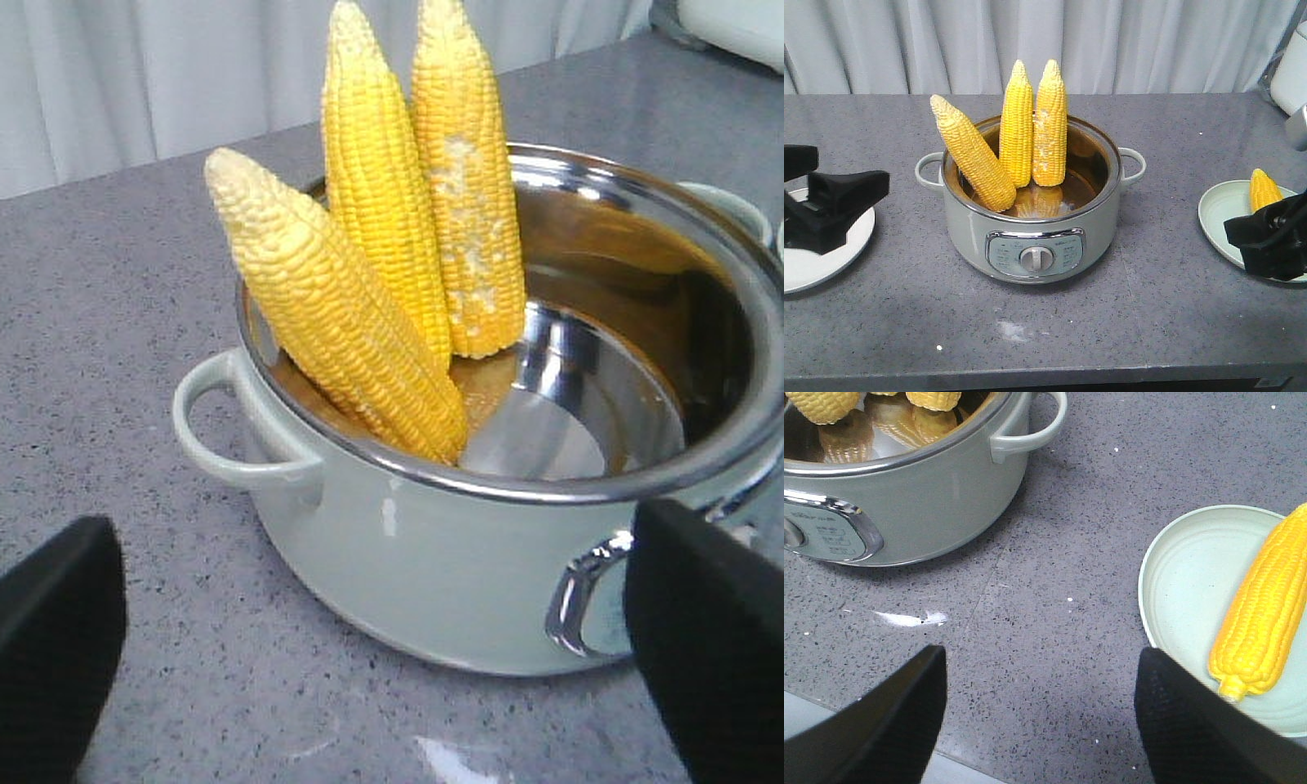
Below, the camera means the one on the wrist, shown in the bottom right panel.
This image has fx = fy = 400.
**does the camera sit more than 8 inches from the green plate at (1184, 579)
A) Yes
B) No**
A

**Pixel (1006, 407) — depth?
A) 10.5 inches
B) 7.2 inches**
A

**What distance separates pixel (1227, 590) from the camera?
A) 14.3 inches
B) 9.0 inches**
A

